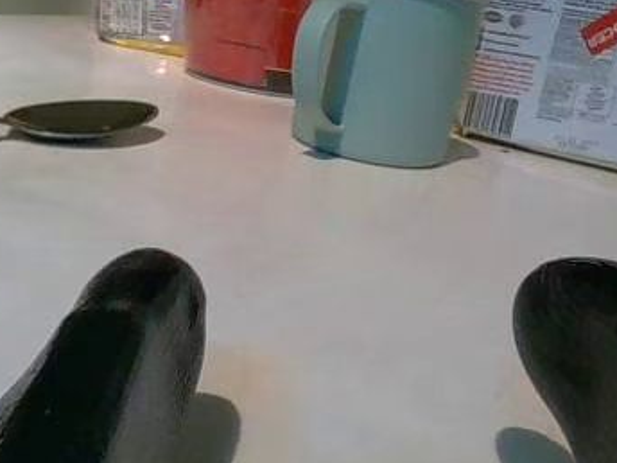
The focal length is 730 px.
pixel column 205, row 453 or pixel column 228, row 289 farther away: pixel column 228, row 289
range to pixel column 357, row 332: 0.166 meters
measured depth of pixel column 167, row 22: 0.566 meters
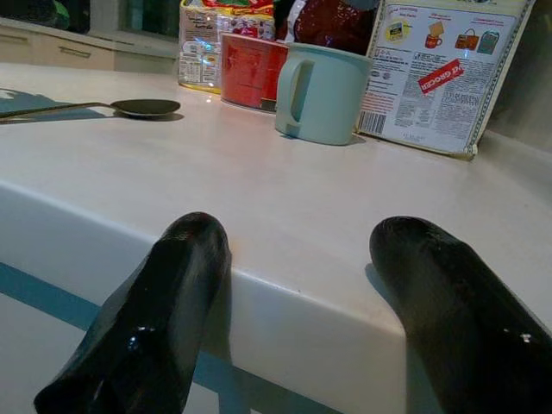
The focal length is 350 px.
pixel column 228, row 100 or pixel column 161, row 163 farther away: pixel column 228, row 100
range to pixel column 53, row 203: 0.119 meters
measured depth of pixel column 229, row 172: 0.188 meters
